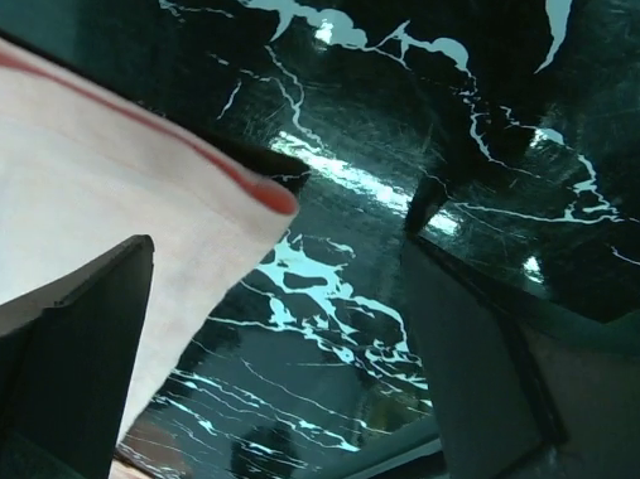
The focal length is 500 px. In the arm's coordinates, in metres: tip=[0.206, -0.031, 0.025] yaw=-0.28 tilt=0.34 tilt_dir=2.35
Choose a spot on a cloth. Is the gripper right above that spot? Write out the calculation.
Cloth: pixel (14, 169)
Going straight down, the gripper lands at: (284, 227)
Gap right in the image: about -0.108 m
Gap up in the image: about -0.004 m
Image right, in the arm's axes = (cos(yaw), sin(yaw)) = (cos(-0.28), sin(-0.28)) = (0.961, -0.276)
Image up, in the arm's axes = (-sin(yaw), cos(yaw)) = (0.276, 0.961)
Move = gap right * image right + gap up * image up = -0.108 * (0.961, -0.276) + (-0.004) * (0.276, 0.961) = (-0.105, 0.026) m
Goal = tip + move = (0.206, -0.031) + (-0.105, 0.026) = (0.101, -0.005) m
Length of the move = sqrt((-0.105)^2 + 0.026^2) = 0.108 m
Lined up (within 0.02 m)? 0.108 >= 0.02, so no
